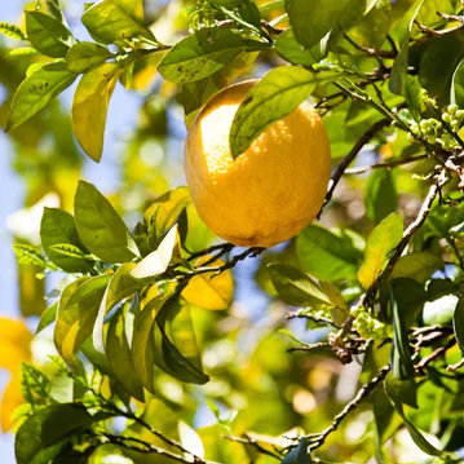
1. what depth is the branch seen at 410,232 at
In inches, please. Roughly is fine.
Roughly 28 in.
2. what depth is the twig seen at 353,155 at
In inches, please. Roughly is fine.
Roughly 31 in.
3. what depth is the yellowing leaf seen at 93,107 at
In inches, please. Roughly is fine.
Roughly 29 in.
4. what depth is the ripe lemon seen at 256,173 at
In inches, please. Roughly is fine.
Roughly 27 in.
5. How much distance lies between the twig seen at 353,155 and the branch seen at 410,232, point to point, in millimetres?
Straight line: 80 mm.
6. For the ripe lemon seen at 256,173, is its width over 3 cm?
yes
